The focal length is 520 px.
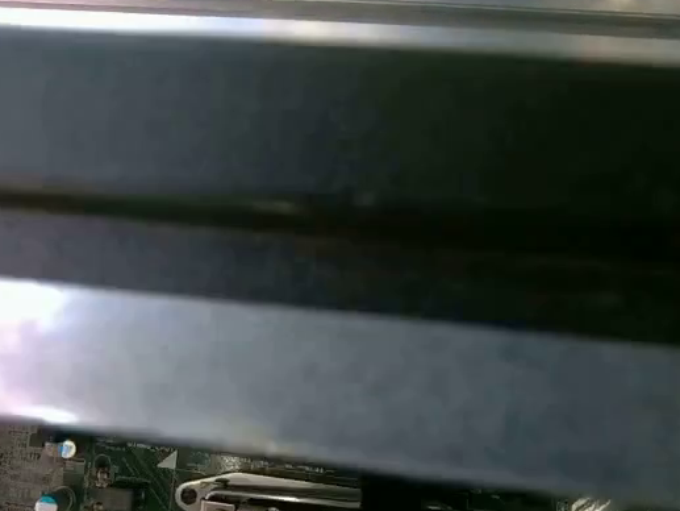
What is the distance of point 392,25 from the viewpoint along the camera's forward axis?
8.32 inches

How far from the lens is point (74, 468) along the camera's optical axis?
17.6 cm

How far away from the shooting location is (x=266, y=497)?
0.17 m

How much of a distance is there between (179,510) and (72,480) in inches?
1.55

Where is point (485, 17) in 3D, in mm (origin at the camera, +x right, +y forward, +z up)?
(58, 209, 94)

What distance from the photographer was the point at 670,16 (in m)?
0.20

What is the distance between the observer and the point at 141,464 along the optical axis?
0.17 meters

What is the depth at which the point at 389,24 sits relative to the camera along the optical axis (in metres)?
0.21

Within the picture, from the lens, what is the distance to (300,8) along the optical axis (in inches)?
8.53

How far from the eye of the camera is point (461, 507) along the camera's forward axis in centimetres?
16.0

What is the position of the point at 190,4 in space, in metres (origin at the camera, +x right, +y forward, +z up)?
(-0.062, 0.222, 0.103)

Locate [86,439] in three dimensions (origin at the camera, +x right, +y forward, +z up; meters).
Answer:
(-0.087, 0.176, -0.063)

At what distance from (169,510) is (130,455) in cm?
2.3

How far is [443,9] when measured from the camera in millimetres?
211
